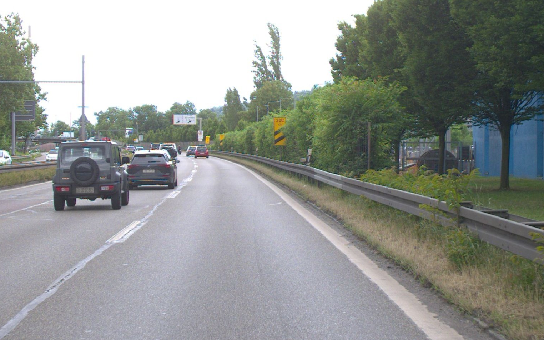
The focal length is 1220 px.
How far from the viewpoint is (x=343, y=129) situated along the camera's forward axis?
32989 mm

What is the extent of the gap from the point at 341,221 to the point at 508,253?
1127 centimetres

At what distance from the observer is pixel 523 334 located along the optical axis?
9054mm

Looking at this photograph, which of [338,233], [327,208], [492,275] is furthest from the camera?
[327,208]

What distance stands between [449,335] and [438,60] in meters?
34.5

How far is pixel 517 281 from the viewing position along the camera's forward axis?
11.4 metres

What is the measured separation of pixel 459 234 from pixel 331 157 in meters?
21.9

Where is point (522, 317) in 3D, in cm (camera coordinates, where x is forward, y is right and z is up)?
(984, 201, -117)

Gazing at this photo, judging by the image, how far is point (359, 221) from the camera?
21.0 m

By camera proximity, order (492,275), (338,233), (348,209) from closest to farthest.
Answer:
1. (492,275)
2. (338,233)
3. (348,209)

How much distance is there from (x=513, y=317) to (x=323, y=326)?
159 centimetres

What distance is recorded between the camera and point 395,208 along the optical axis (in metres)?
20.7

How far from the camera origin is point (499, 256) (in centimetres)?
1239

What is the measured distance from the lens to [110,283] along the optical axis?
13595 mm

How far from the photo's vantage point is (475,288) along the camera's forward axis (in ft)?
38.0

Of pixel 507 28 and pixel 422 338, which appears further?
pixel 507 28

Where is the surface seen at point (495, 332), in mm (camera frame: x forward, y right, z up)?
(9605, 1745, -1258)

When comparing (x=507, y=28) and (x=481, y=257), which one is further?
(x=507, y=28)

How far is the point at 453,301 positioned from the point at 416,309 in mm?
354

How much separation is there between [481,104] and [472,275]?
36.5 metres

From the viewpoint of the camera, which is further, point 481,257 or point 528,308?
point 481,257

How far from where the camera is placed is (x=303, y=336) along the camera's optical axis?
9760 mm

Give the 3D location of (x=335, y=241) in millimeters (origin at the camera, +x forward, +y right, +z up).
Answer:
(18834, 967, -1090)
